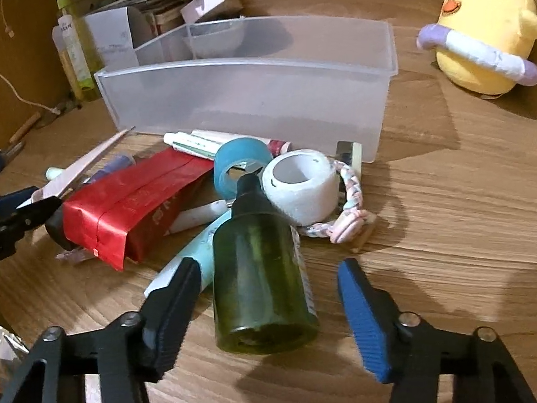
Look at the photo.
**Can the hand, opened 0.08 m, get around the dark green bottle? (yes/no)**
yes

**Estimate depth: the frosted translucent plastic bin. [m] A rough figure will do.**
0.16 m

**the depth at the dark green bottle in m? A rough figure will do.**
0.09 m

